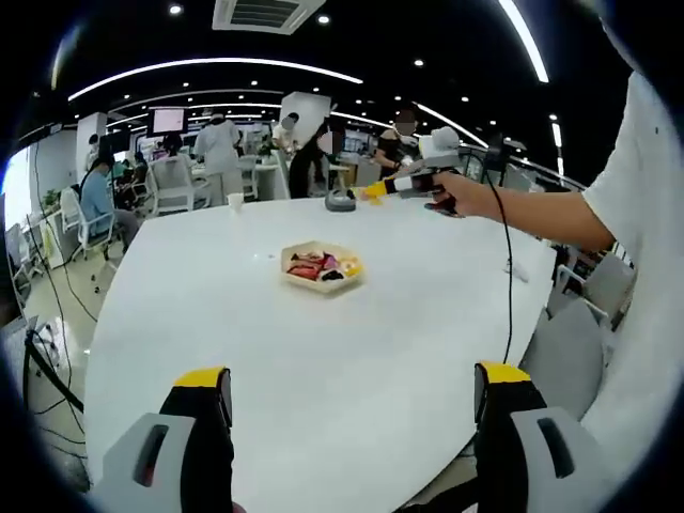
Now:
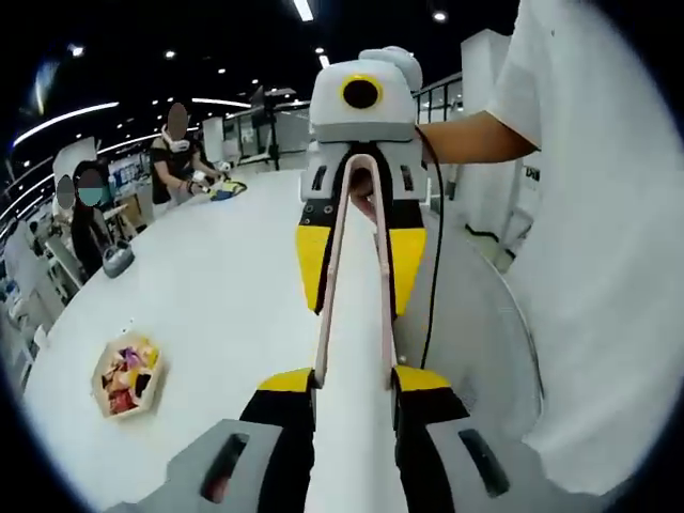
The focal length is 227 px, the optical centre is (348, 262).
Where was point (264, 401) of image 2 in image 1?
on the gripper
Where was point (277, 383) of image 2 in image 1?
moved
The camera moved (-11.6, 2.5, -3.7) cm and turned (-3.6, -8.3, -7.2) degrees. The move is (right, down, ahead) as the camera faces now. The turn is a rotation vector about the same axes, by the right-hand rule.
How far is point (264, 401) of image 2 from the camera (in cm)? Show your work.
Same point in image 1: it moves with the camera, so can't triangulate
Depth by eye ≈ 7.2 cm
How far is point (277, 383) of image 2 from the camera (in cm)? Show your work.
Same point in image 1: it moved, so can't triangulate
Depth by eye ≈ 8.5 cm
